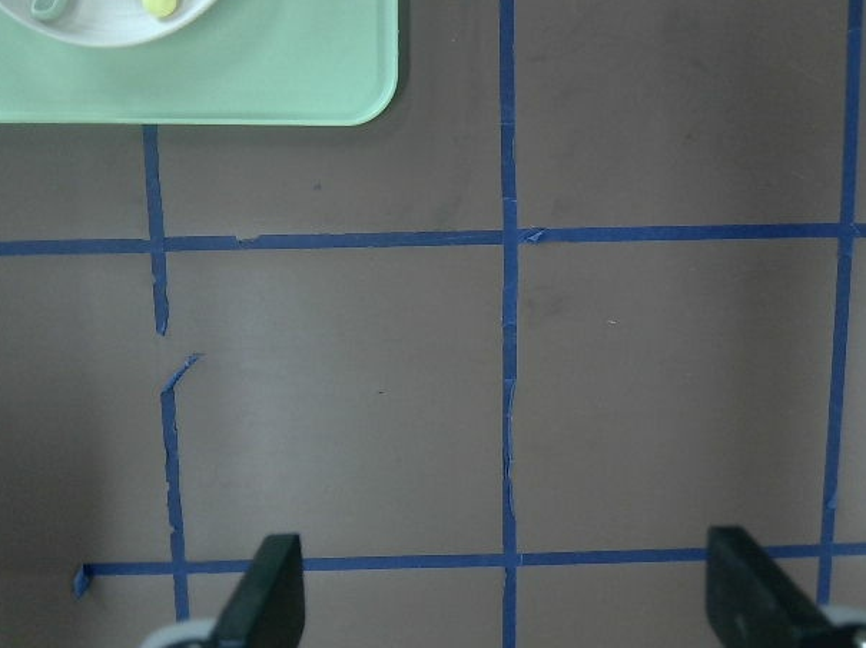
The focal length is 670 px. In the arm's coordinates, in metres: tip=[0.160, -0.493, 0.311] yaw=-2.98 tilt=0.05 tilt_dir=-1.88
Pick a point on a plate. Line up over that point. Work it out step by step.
Plate: at (106, 15)
Going straight down, the gripper lands at: (462, 361)
Error right in the picture ≈ -0.232 m
Error up in the picture ≈ 0.238 m
Picture right, in the arm's axes = (cos(yaw), sin(yaw)) = (cos(-2.98), sin(-2.98)) = (-0.987, -0.161)
Picture up, in the arm's axes = (-sin(yaw), cos(yaw)) = (0.161, -0.987)
Move = error right × picture right + error up × picture up = -0.232 × (-0.987, -0.161) + 0.238 × (0.161, -0.987) = (0.267, -0.198) m
New position = tip + move = (0.160, -0.493) + (0.267, -0.198) = (0.427, -0.691) m
Distance to move = √(0.267² + (-0.198)²) = 0.332 m
Lined up to begin with (within 0.02 m)? 0.332 ≥ 0.02, so no
